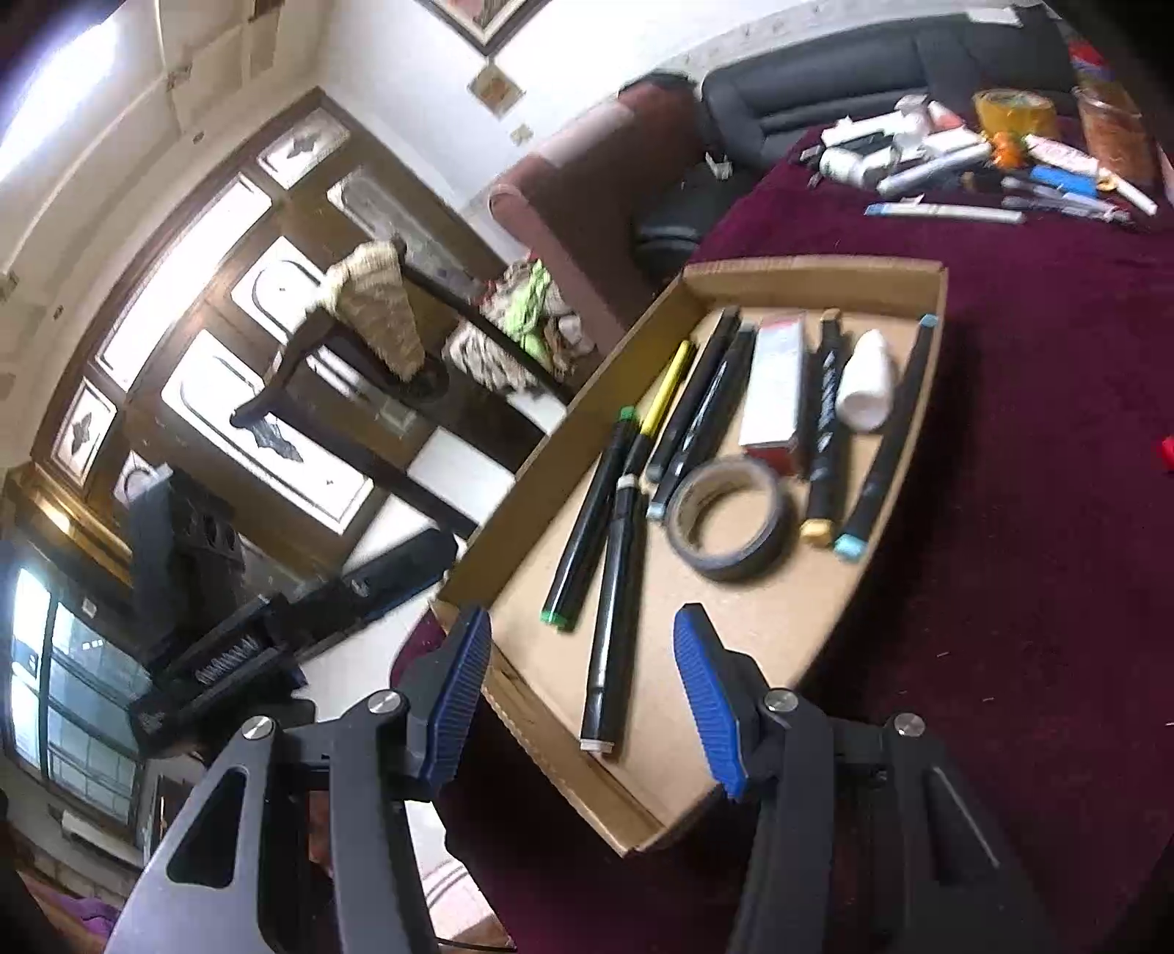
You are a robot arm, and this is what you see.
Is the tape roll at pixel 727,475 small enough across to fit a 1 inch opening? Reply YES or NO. NO
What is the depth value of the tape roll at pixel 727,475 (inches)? 8
